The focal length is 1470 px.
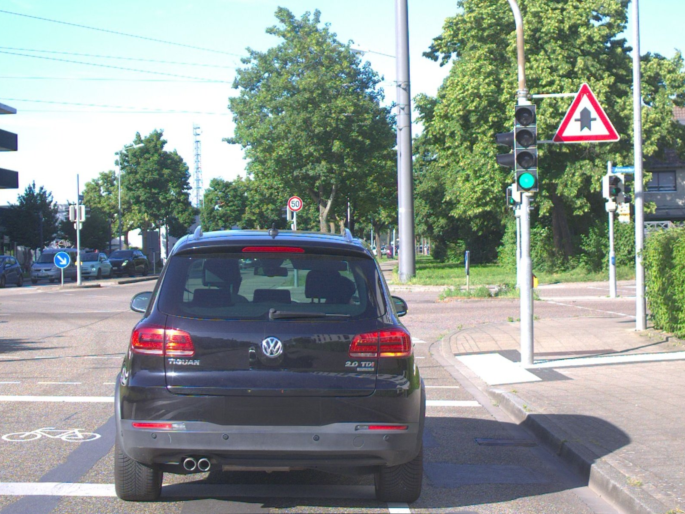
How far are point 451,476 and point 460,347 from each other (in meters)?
11.4

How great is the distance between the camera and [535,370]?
18098mm

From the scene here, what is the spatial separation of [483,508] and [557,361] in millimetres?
10307

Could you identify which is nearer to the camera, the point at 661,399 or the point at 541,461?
the point at 541,461

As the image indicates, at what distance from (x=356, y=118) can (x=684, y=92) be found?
20.2m

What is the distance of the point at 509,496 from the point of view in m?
9.40

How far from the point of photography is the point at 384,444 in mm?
8032

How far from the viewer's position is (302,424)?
798cm

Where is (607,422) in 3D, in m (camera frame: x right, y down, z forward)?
(2.19, 1.36, 12.15)

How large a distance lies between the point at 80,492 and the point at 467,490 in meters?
2.50

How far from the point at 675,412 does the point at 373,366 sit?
5.42 meters

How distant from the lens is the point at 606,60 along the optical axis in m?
48.8

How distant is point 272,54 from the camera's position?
67.0 meters

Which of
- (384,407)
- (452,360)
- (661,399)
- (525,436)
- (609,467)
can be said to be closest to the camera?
(384,407)

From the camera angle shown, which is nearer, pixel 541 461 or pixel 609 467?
pixel 609 467

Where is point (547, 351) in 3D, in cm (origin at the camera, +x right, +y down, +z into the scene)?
(289, 132, 2065)

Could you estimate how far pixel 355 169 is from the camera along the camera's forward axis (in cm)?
6811

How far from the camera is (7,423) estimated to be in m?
12.8

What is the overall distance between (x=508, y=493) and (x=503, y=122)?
39142 millimetres

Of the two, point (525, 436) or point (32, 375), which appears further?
point (32, 375)

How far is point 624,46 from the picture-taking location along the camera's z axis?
52.2 m

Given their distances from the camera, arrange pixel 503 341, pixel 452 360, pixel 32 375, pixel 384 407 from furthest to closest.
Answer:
pixel 503 341 > pixel 452 360 > pixel 32 375 > pixel 384 407

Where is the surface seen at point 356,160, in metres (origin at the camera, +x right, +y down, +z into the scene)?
(0.64, -4.36, 66.88)
